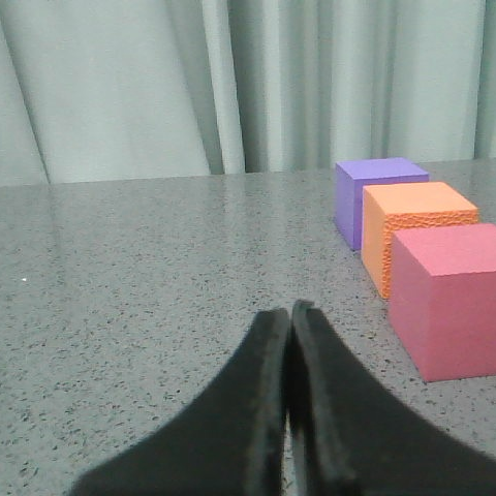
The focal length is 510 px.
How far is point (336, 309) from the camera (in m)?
0.32
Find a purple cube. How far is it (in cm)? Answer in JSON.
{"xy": [354, 175], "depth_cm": 39.9}
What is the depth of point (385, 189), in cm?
35.8
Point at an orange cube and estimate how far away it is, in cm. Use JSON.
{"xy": [405, 206], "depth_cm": 32.3}
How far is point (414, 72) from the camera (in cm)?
64.7
